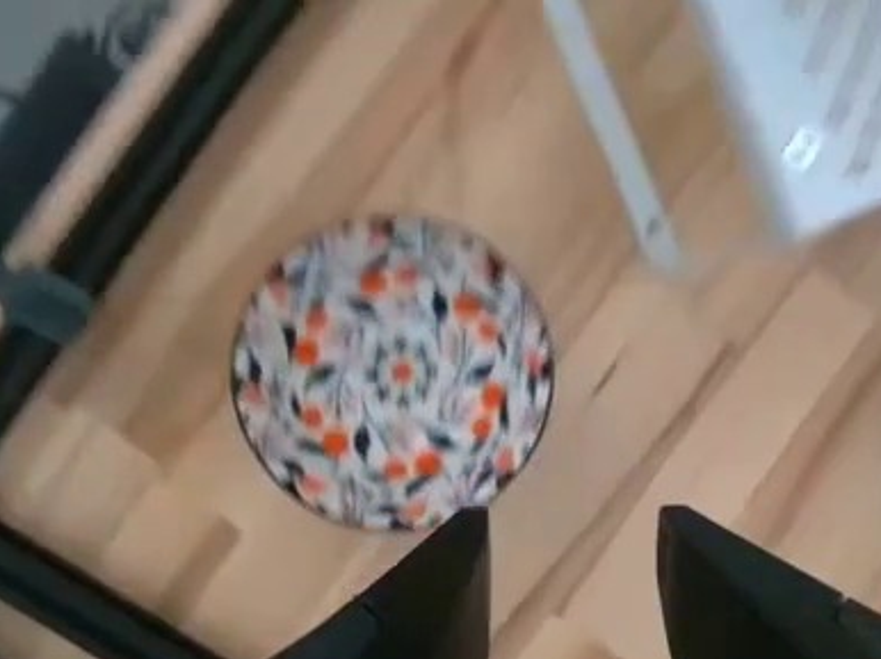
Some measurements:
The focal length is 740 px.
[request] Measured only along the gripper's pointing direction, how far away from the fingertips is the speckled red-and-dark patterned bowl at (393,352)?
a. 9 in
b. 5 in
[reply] a.
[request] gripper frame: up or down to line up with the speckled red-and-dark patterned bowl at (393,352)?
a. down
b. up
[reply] a.
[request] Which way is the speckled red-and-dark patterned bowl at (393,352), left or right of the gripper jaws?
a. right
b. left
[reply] b.
